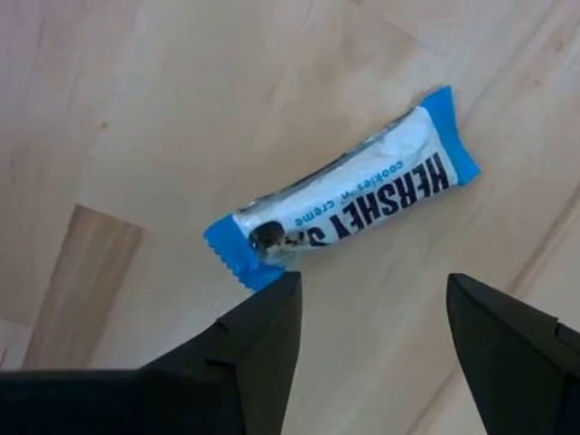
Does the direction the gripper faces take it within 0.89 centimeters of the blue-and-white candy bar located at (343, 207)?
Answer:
no
